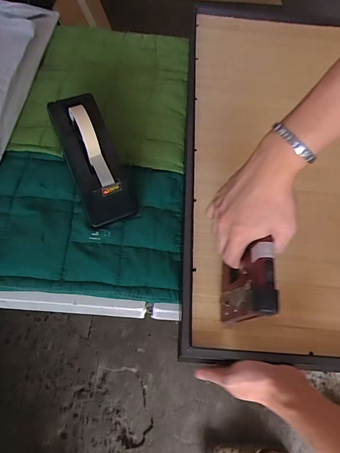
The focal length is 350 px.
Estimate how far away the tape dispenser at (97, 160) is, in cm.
55.9
